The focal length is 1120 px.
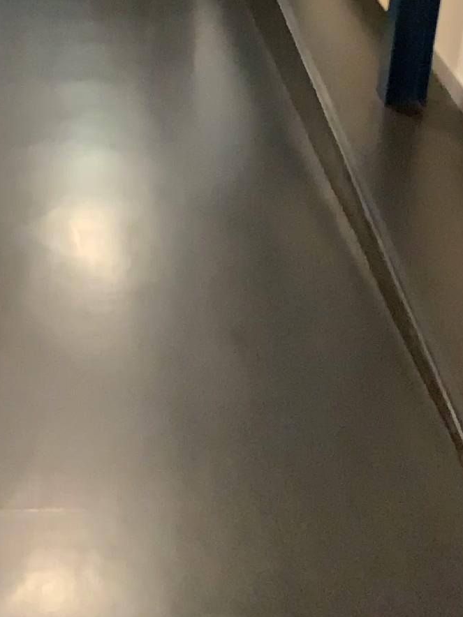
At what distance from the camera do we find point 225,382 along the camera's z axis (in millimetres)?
2636

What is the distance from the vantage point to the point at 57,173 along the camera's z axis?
12.3 ft

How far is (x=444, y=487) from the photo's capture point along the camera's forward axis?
2299mm

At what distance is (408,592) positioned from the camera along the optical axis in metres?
2.02

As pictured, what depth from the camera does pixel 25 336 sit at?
278 centimetres

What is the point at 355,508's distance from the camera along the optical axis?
2.23 meters

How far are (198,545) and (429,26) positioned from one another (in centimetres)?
240

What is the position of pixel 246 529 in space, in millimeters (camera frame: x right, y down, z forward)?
(27, 411, 2158)

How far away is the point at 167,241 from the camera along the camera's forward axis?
131 inches

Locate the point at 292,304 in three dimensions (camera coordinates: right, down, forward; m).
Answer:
(0.16, -0.01, 3.00)

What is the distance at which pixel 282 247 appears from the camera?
333cm

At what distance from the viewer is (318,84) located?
4.25 metres

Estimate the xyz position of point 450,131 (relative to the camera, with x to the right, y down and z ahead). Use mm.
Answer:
(759, -612, 3842)
